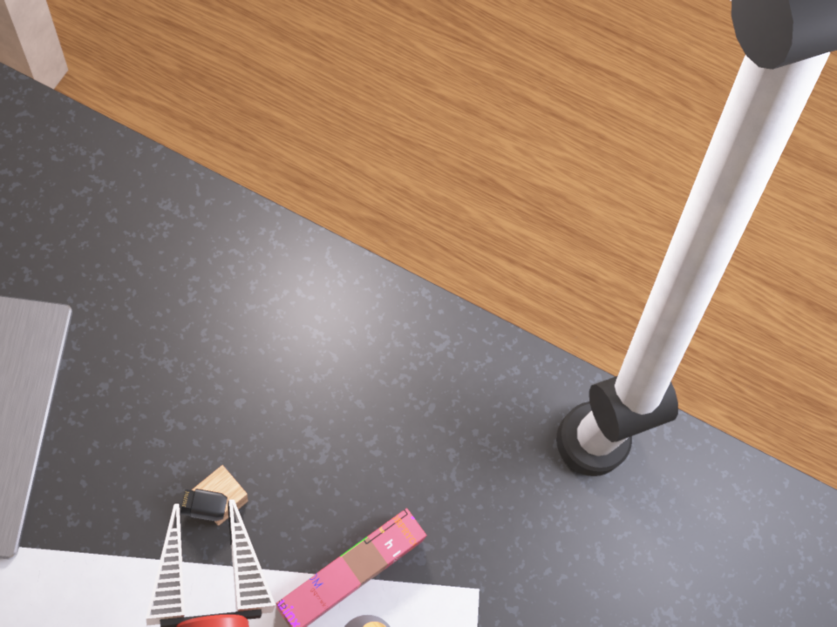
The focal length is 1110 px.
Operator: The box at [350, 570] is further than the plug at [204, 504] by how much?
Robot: Roughly 0.18 m
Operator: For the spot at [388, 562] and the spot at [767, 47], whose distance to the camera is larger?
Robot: The spot at [388, 562]
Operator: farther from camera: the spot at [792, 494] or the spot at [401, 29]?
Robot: The spot at [401, 29]
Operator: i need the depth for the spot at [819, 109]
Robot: Roughly 2.61 m
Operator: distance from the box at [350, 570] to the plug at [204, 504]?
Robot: Roughly 0.25 m
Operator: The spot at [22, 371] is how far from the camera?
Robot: Roughly 1.31 m
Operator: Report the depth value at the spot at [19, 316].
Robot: Roughly 1.33 m
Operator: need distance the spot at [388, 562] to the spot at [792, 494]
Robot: Roughly 0.52 m
